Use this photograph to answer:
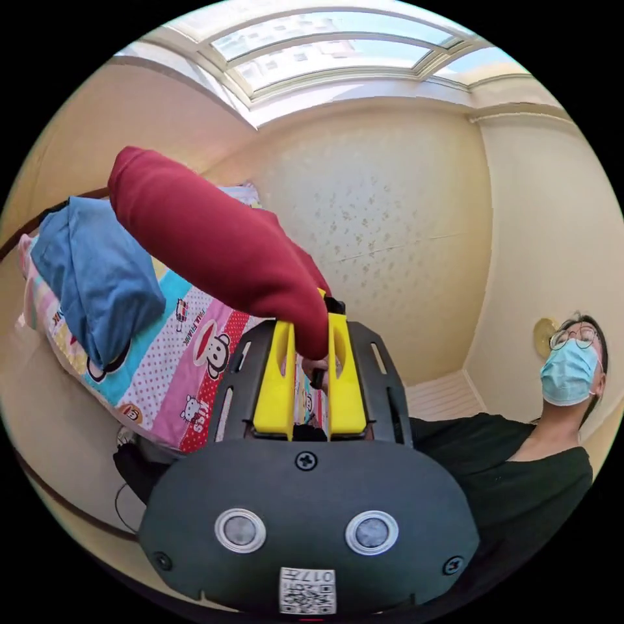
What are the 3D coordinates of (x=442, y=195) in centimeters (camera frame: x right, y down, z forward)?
(115.8, -111.9, 119.5)

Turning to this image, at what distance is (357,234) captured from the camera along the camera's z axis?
1552 millimetres

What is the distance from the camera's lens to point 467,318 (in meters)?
2.021

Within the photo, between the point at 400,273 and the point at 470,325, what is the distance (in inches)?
59.86

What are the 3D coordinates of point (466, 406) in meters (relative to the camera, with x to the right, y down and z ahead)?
(2.553, 1.473, 2.244)

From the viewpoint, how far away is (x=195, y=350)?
0.572 meters

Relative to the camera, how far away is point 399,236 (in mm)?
1524

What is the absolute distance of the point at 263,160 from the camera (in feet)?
3.695

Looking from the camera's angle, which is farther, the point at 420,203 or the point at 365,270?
the point at 365,270

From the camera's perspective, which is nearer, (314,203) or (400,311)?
(314,203)

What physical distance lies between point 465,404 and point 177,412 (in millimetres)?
3681

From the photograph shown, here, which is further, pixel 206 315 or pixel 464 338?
pixel 464 338

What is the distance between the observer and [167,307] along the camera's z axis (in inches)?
18.76

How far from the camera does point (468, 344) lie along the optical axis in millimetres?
2315

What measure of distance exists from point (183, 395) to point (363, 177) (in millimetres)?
1780

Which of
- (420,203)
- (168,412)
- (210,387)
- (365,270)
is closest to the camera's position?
(168,412)

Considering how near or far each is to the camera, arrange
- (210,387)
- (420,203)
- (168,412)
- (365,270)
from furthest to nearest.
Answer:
1. (365,270)
2. (420,203)
3. (210,387)
4. (168,412)

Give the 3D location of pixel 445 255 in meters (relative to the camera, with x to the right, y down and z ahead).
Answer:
(1.372, -0.660, 1.572)

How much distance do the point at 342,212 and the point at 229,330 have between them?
1.326 metres

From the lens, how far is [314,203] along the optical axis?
4.535 ft

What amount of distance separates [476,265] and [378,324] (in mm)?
1423

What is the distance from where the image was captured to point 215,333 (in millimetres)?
696

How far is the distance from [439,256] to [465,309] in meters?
0.943
